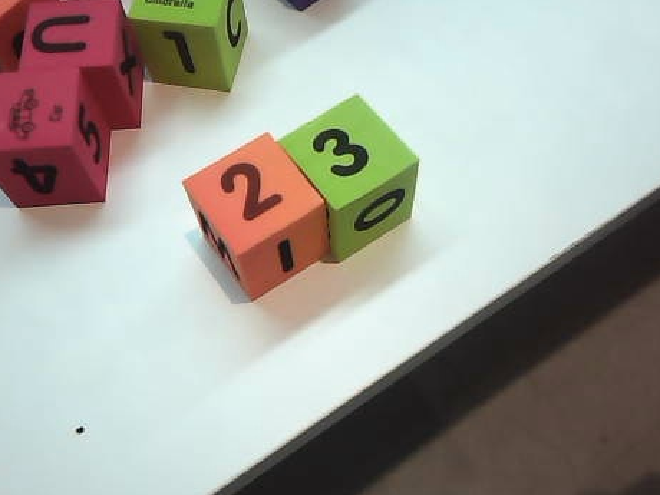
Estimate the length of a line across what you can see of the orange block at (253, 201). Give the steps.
Actual size ≈ 6.8 cm
Edges: (226, 156), (297, 272)
Size in the image = sqrt((297 - 226)^2 + (272 - 156)^2) = 136 px
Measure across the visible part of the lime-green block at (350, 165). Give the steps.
Actual size ≈ 6.8 cm
Edges: (321, 116), (389, 230)
Size in the image = sqrt((389 - 321)^2 + (230 - 116)^2) = 133 px
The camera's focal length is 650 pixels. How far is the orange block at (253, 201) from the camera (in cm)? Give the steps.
Depth = focal length * actual size / size in the image = 650 * 6.8 / 136 = 32.5 cm
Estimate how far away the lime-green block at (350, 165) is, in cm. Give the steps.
Depth = focal length * actual size / size in the image = 650 * 6.8 / 133 = 33.2 cm
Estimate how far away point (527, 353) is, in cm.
111.4
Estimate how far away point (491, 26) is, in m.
0.41
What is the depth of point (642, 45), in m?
0.40
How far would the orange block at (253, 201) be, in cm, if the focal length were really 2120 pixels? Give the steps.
Depth = focal length * actual size / size in the image = 2120 * 6.8 / 136 = 106.0 cm
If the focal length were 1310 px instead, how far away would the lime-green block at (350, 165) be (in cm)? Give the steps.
Depth = focal length * actual size / size in the image = 1310 * 6.8 / 133 = 67.0 cm
